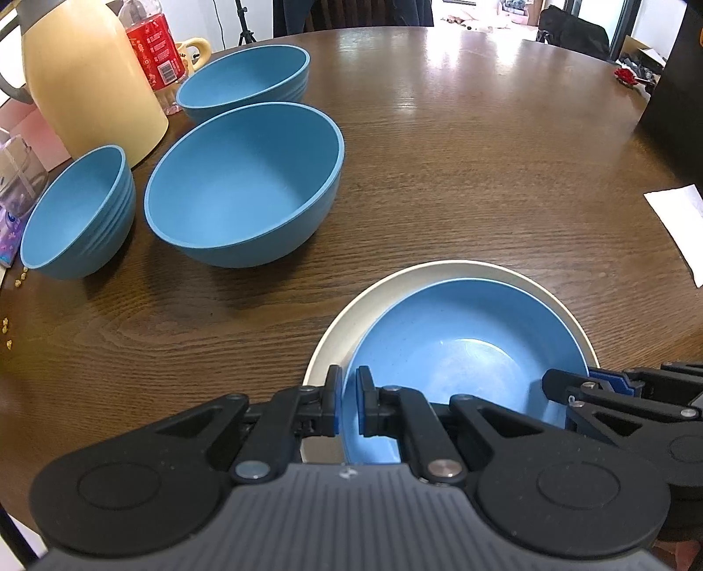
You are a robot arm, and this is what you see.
(1) distance camera the spot at pixel (443, 242)
(Unit: cm)
Solution: ~25.0 cm
(2) Which sits closer to the camera, the spot at pixel (240, 207) or the spot at pixel (166, 84), in this frame?
Solution: the spot at pixel (240, 207)
(3) The spot at pixel (551, 125) is how far from the spot at pixel (443, 242) in cm?
Solution: ~26.2 cm
(4) From where this photo was taken, how far away is the spot at pixel (481, 27) in cm?
Solution: ~183.2 cm
(5) Can you measure the spot at pixel (166, 84) to the spot at pixel (481, 27) in cm?
Solution: ~272.4 cm
(6) camera to the spot at pixel (149, 117) distance pls
(Unit: cm)
Solution: ~30.8 cm
(7) I'd like the distance from the camera to the spot at pixel (364, 147). (Unit: cm)
Solution: ~30.2 cm
